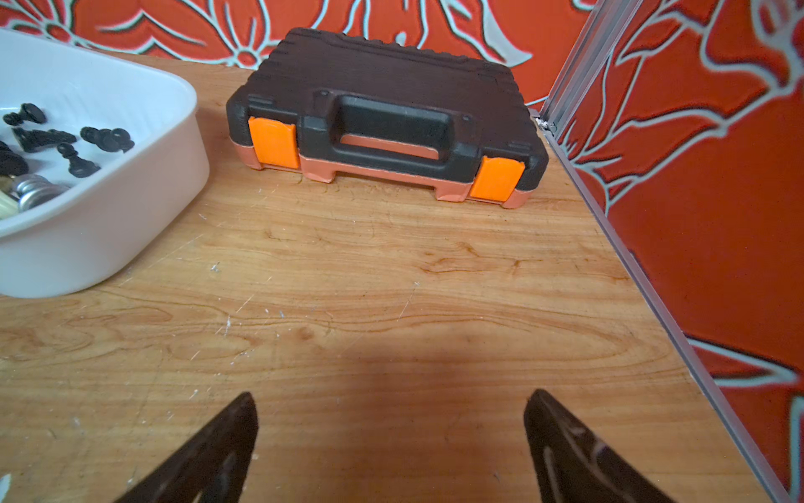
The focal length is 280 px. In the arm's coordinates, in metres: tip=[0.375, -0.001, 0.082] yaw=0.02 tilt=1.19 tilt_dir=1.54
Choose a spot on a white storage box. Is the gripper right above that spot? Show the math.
White storage box: pixel (73, 239)
Where the gripper would land: (376, 444)
Offset right in the image ≈ -0.166 m
Offset up in the image ≈ 0.072 m
Image right, in the arm's axes = (cos(yaw), sin(yaw)) = (cos(0.02), sin(0.02)) = (1.000, 0.020)
Image up, in the arm's axes = (-sin(yaw), cos(yaw)) = (-0.020, 1.000)
Move = offset right × image right + offset up × image up = -0.166 × (1.000, 0.020) + 0.072 × (-0.020, 1.000) = (-0.167, 0.069) m
New position = tip + move = (0.375, -0.001) + (-0.167, 0.069) = (0.208, 0.068) m
Length of the move = √((-0.167)² + 0.069²) = 0.181 m
Lined up (within 0.02 m)? 0.181 ≥ 0.02, so no
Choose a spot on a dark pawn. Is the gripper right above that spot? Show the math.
Dark pawn: pixel (82, 168)
Where the gripper would land: (376, 444)
Offset right in the image ≈ -0.245 m
Offset up in the image ≈ 0.164 m
Image right, in the arm's axes = (cos(yaw), sin(yaw)) = (cos(0.02), sin(0.02)) = (1.000, 0.020)
Image up, in the arm's axes = (-sin(yaw), cos(yaw)) = (-0.020, 1.000)
Move = offset right × image right + offset up × image up = -0.245 × (1.000, 0.020) + 0.164 × (-0.020, 1.000) = (-0.248, 0.159) m
New position = tip + move = (0.375, -0.001) + (-0.248, 0.159) = (0.127, 0.158) m
Length of the move = √((-0.248)² + 0.159²) = 0.295 m
Lined up (within 0.02 m)? 0.295 ≥ 0.02, so no
